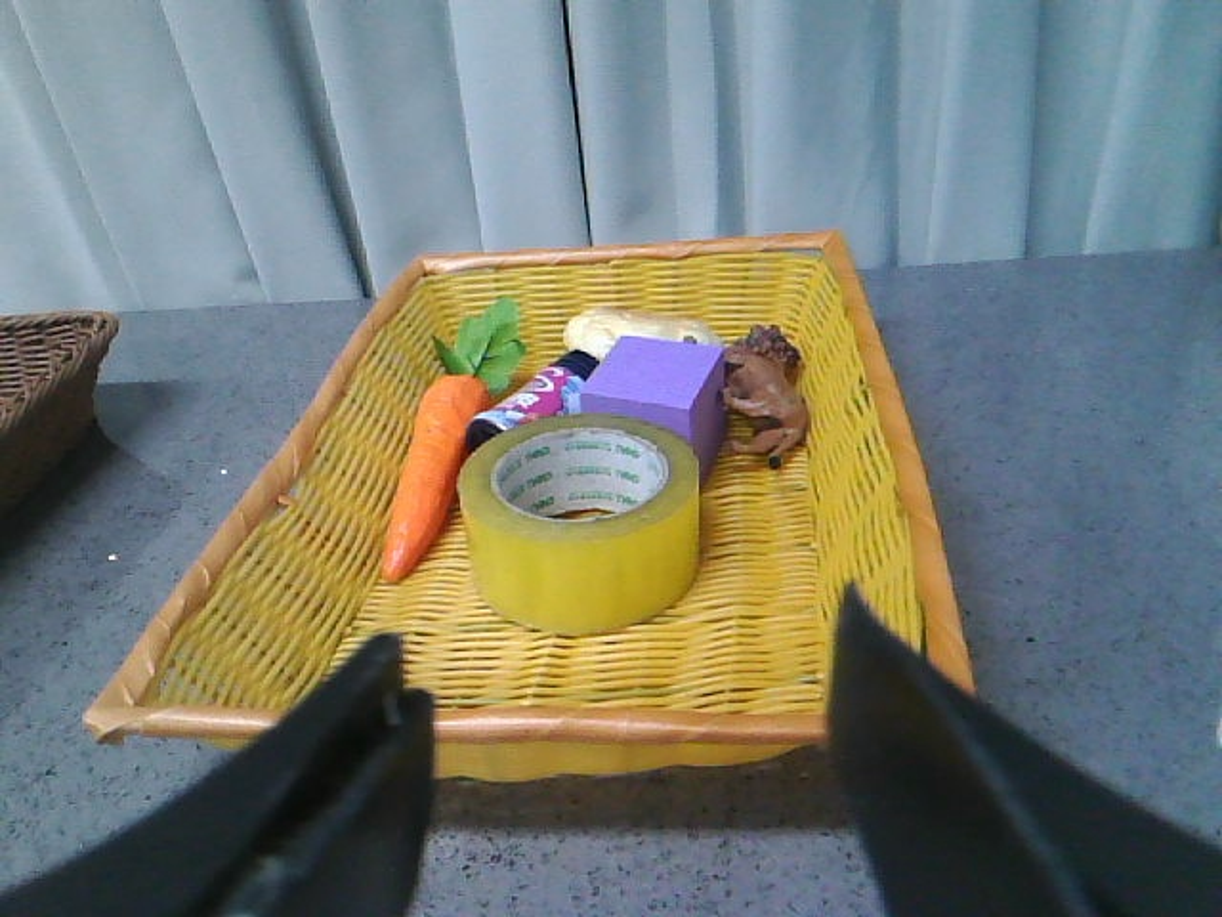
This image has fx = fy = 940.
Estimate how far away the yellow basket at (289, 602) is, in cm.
38.3
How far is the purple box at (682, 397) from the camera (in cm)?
51.1
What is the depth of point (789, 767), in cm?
35.4
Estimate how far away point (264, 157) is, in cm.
72.6
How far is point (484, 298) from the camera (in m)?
0.62
